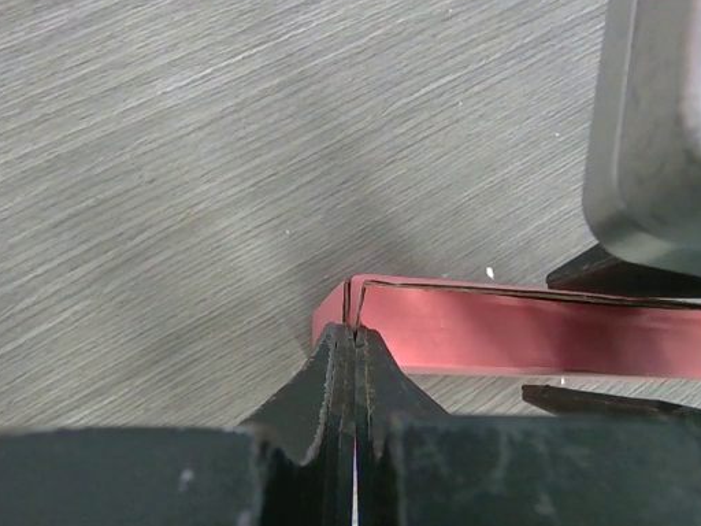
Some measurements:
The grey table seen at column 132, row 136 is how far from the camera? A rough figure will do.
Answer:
about 23 centimeters
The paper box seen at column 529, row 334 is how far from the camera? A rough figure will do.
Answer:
about 16 centimeters
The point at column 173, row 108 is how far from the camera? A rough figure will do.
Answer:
about 24 centimeters
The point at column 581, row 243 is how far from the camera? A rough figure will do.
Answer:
about 26 centimeters
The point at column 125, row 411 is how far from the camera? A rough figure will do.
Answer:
about 21 centimeters
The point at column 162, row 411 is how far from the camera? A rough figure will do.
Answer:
about 22 centimeters
